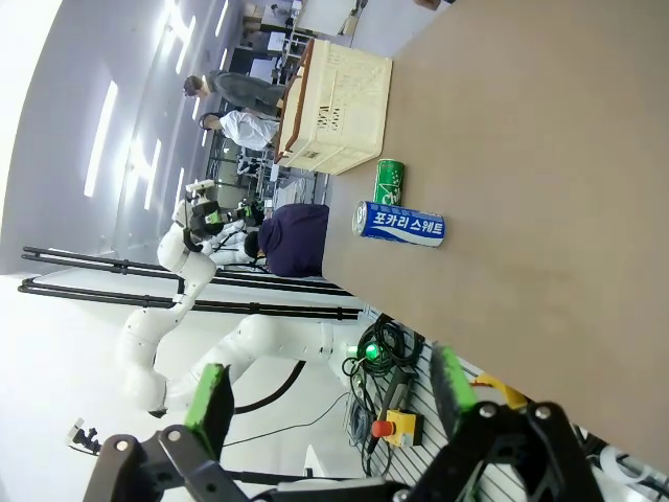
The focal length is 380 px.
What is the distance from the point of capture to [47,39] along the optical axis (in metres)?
1.501

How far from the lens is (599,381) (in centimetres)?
25.8

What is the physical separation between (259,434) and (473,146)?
126.5 centimetres

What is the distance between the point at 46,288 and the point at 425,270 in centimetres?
172.4

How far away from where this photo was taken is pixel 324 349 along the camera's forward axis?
1.000 m

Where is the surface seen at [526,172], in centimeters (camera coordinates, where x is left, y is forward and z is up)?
(-22.0, 38.7, 9.9)

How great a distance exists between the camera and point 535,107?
14.68 inches

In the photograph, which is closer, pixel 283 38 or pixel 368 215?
pixel 368 215

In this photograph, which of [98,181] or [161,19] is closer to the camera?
[98,181]

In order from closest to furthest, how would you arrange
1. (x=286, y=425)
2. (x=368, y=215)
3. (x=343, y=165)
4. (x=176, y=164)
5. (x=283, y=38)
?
(x=368, y=215), (x=343, y=165), (x=286, y=425), (x=176, y=164), (x=283, y=38)

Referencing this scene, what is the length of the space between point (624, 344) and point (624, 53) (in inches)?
10.53

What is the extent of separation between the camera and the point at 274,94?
253.1 centimetres

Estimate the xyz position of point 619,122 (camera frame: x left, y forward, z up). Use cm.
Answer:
(-26.0, 25.9, 12.4)

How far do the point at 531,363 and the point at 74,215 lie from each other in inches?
116.29

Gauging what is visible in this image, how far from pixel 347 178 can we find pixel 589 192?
815 mm

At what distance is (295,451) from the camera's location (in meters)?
1.325

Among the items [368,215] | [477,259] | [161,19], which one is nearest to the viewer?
[477,259]

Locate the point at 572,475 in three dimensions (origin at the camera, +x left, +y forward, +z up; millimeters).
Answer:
(-59, 69, -54)

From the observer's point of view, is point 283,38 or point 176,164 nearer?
point 176,164

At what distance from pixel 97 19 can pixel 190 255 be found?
2.359 m

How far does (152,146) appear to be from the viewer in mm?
3558

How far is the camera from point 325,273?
1163 mm

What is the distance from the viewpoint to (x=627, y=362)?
23.4 cm
